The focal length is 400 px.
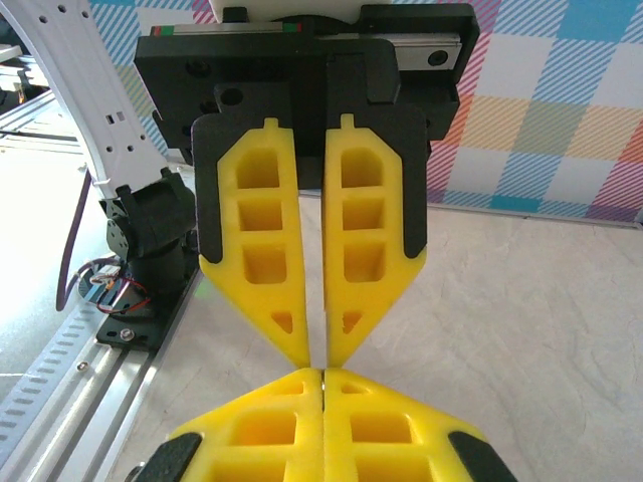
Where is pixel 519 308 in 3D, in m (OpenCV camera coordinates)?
(0.253, 0.083, 0.489)

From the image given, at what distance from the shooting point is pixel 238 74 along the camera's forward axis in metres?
0.11

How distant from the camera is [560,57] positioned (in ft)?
1.86

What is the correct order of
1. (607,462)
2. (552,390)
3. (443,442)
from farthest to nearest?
(552,390), (607,462), (443,442)

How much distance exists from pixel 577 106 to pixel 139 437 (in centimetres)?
72.9

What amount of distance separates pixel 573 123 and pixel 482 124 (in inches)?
5.51

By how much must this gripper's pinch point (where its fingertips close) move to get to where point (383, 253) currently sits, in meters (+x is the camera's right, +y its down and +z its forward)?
(0.015, -0.032, 0.007)

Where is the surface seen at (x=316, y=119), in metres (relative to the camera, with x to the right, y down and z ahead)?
(0.000, -0.038, 0.123)

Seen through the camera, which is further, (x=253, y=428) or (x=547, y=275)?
(x=547, y=275)

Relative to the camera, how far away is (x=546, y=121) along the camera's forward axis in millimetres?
626

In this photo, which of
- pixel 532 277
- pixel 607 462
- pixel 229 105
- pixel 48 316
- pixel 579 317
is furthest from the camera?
pixel 532 277

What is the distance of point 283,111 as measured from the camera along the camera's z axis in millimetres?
103

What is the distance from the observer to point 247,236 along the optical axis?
0.10 metres

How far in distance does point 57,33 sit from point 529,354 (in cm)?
54.9

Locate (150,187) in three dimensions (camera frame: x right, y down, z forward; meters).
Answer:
(-0.167, -0.055, 0.393)

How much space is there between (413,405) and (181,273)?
0.43m

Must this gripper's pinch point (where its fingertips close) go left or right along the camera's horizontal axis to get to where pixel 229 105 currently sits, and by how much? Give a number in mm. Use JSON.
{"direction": "left", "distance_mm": 24}

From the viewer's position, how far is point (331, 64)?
0.10 m

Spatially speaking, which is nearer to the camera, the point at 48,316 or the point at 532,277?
the point at 48,316

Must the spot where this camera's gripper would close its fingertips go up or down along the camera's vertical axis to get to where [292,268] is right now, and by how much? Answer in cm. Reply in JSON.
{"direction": "up", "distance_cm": 2.9}

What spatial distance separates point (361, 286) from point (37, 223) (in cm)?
63.8

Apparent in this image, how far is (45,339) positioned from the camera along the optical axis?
423 mm

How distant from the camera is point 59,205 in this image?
611 millimetres

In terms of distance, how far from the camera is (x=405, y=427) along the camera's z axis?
2.73 inches

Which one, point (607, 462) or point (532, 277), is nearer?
point (607, 462)

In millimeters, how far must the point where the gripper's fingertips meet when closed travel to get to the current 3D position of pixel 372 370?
340

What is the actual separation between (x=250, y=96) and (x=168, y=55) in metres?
0.02
